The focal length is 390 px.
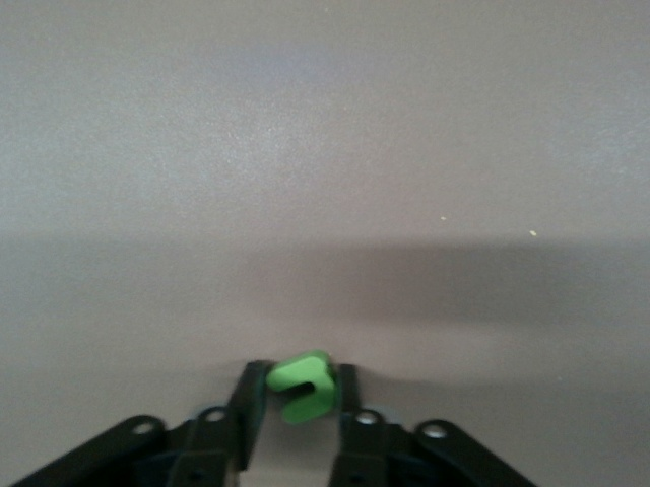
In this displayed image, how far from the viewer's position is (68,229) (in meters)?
0.162

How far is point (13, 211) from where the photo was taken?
0.163 m

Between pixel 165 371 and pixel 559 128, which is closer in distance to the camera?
pixel 559 128

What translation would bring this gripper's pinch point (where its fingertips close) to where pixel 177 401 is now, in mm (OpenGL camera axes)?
(-53, -6, -1)

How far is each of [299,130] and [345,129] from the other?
0.018 meters

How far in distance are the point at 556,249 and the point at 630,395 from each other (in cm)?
6.3

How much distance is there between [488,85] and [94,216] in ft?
0.532

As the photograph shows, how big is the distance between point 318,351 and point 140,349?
0.075 metres

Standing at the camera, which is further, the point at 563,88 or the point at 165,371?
the point at 165,371

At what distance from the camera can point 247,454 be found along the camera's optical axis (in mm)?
134

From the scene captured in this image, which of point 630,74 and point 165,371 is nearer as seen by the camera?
point 630,74

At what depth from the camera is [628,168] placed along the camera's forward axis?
0.141 meters

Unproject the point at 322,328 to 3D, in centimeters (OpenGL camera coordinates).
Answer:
(-0.2, -3.3, -15.6)

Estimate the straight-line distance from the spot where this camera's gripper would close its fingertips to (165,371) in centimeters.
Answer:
5.8

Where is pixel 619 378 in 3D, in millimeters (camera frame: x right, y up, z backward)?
(111, -51, -148)

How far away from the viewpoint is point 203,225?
0.515 ft

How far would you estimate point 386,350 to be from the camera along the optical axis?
15.5 centimetres

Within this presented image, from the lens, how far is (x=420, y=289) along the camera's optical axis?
152 millimetres

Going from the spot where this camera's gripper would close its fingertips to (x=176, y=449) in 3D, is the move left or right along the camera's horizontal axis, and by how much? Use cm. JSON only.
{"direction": "left", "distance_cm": 3.1}

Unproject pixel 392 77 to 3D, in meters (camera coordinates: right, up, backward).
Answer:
(0.024, 0.062, -0.145)

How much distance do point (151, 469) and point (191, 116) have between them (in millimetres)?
121

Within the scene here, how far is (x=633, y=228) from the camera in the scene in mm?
143

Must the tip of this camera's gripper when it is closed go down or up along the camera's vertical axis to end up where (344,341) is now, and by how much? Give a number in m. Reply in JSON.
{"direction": "up", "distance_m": 0.021}

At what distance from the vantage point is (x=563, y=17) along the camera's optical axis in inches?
5.45
